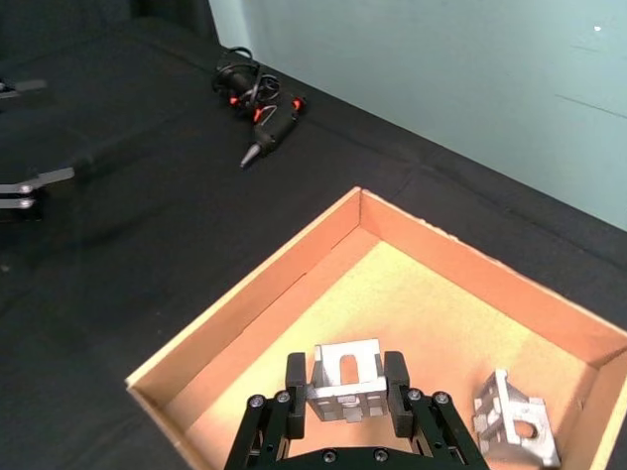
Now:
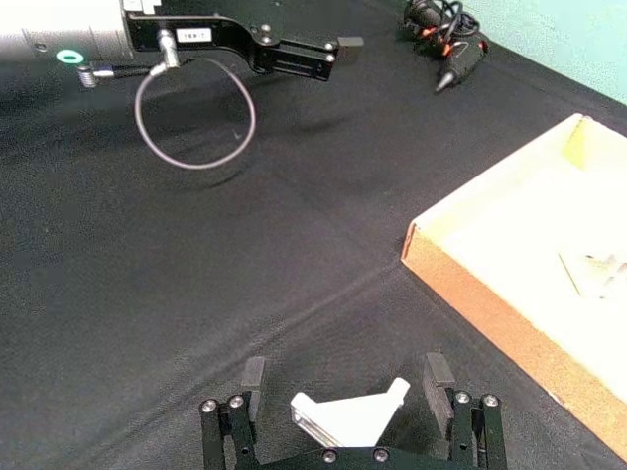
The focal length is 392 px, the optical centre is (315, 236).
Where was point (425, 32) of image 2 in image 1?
[232, 100]
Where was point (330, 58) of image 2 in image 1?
[27, 202]
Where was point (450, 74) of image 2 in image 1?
[256, 146]
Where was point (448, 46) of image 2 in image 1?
[258, 110]
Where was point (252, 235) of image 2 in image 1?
out of view
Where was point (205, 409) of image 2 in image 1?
on the gripper
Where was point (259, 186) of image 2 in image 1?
[15, 332]
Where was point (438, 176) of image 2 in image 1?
[222, 278]
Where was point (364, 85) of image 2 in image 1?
[168, 171]
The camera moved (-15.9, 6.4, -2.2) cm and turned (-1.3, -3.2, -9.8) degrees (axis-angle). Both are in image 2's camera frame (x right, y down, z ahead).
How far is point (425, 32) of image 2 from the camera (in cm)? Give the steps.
In image 1: (232, 100)
Lens distortion: small
With the camera's turn undone = (232, 100) rotated by (1.3, 3.2, 9.8) degrees = (279, 81)
Parallax in x = 279 − 425 = -146 px
Pixels from centre = 279 − 315 = -36 px
Depth = (focal length × move right − pixels from centre × move ahead) / parallax = (392 × (-15.9) − (-36) × (-2.2)) / (-146) = (-6232.8 − 79.2) / (-146) = -6312 / (-146) = 43.2 cm
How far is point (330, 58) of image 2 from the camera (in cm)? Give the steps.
In image 1: (27, 202)
Lens distortion: small
With the camera's turn undone = (27, 202) rotated by (1.3, 3.2, 9.8) degrees = (69, 149)
Parallax in x = 69 − 330 = -261 px
Pixels from centre = 69 − 315 = -246 px
Depth = (focal length × move right − pixels from centre × move ahead) / parallax = (392 × (-15.9) − (-246) × (-2.2)) / (-261) = (-6232.8 − 541.2) / (-261) = -6774 / (-261) = 26.0 cm
